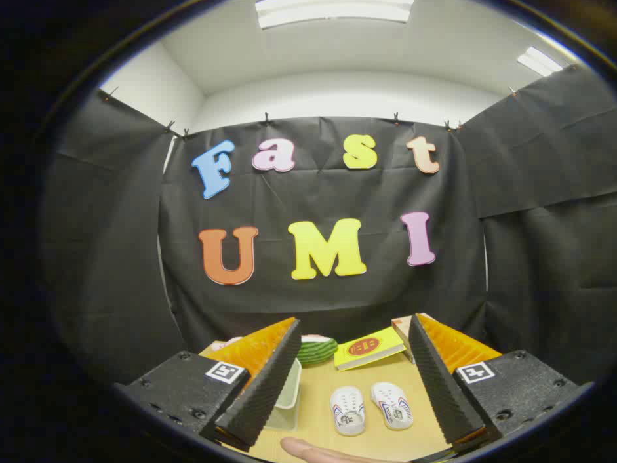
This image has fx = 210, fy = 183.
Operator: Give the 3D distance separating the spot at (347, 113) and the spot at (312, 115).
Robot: 22.9 centimeters
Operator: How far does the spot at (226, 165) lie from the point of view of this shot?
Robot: 116.8 centimeters
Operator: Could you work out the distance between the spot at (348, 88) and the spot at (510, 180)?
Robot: 132.8 centimeters
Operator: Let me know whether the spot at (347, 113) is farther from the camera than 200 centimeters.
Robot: no
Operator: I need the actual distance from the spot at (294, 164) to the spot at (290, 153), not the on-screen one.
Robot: 9.0 centimeters
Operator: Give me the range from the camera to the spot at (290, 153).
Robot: 113.7 centimeters
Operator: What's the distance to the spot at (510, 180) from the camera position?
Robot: 63.8 centimeters
